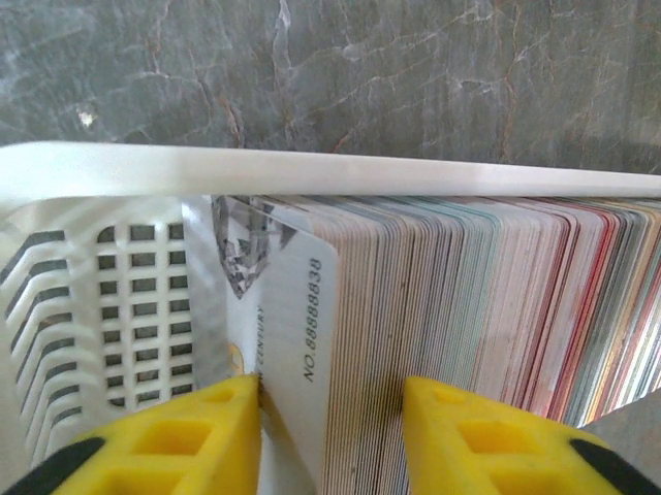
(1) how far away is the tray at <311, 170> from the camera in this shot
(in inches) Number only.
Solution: 3.1
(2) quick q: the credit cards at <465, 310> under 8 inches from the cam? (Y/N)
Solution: Y
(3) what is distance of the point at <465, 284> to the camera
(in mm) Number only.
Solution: 89
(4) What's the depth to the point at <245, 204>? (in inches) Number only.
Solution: 3.2
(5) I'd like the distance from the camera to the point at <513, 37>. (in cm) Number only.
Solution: 14.7
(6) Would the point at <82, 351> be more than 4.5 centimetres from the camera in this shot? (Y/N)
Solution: Y
